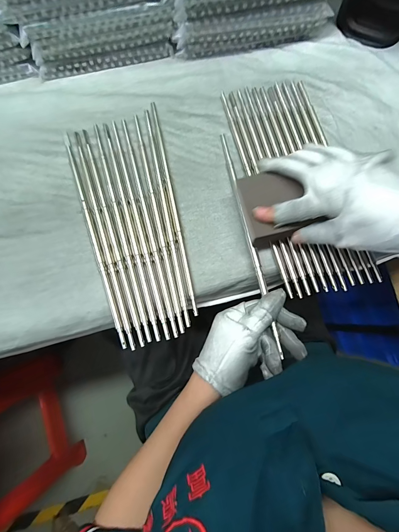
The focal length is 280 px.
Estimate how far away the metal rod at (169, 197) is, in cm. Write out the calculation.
Edge pixels: (150, 103), (193, 315)
Real span ≈ 24.8 cm
Span in pixels = √((193 − 150)² + (315 − 103)²) = 216 px
Distance = focal length × real span / span in pixels = 280 × 24.8 / 216 = 32.1 cm
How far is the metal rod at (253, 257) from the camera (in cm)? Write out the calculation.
Edge pixels: (221, 134), (283, 359)
Real span ≈ 25.5 cm
Span in pixels = √((283 − 221)² + (359 − 134)²) = 233 px
Distance = focal length × real span / span in pixels = 280 × 25.5 / 233 = 30.6 cm
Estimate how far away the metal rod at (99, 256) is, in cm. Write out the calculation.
Edge pixels: (65, 139), (126, 346)
Real span ≈ 24.1 cm
Span in pixels = √((126 − 65)² + (346 − 139)²) = 216 px
Distance = focal length × real span / span in pixels = 280 × 24.1 / 216 = 31.2 cm
